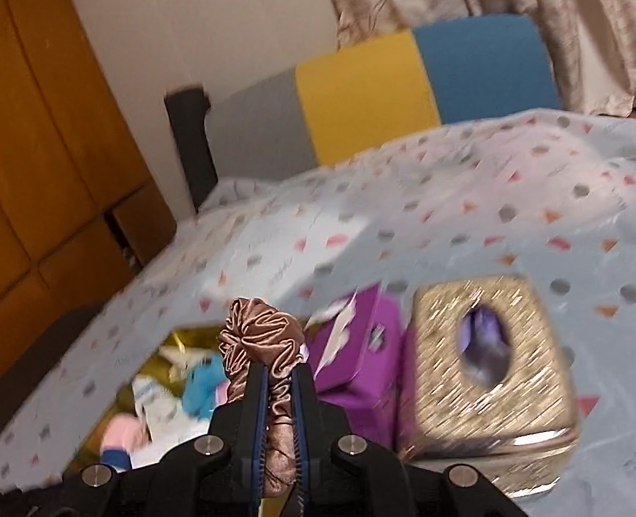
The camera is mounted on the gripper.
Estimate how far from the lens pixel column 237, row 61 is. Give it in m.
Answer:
Around 1.226 m.
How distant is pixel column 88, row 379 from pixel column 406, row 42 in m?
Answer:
My estimate is 1.144 m.
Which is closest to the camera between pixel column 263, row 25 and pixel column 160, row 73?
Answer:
Pixel column 263, row 25 is closest.
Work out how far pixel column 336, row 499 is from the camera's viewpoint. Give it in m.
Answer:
It's about 0.061 m away.
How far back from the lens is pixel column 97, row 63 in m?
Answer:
Somewhere near 1.292 m.
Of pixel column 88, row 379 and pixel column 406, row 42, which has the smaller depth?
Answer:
Should be pixel column 88, row 379.
